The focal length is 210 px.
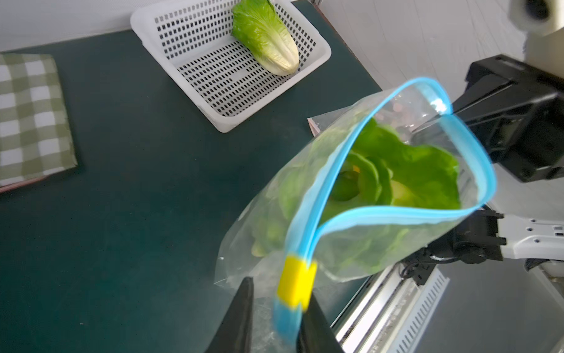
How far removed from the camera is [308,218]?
77 millimetres

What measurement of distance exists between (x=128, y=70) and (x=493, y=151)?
0.586m

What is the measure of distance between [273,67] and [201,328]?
522 mm

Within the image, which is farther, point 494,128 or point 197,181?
point 197,181

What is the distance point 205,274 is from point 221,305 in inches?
2.16

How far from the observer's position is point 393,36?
647 mm

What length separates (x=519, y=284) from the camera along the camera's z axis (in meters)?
0.578

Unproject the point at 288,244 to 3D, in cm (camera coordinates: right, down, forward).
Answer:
(0.2, 2.3, 7.6)

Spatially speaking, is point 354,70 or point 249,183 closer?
point 249,183

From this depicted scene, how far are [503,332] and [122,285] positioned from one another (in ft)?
2.644

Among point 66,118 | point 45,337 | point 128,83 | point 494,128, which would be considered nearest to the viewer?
point 494,128

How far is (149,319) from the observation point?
306 millimetres

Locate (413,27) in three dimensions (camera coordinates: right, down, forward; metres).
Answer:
(0.374, -0.398, 0.600)

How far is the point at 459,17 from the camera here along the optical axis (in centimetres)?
52.4

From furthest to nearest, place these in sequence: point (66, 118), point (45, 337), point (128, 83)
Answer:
point (128, 83) > point (66, 118) > point (45, 337)

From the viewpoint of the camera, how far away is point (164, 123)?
408 mm

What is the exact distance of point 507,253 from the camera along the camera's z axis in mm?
384

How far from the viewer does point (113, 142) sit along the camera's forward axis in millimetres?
367

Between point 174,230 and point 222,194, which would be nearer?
point 174,230

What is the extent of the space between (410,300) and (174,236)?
49.3 cm

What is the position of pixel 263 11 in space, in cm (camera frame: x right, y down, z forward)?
(-4.2, -34.2, 45.4)

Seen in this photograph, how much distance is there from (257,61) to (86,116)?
1.239ft

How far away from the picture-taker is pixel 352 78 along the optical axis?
0.645 metres
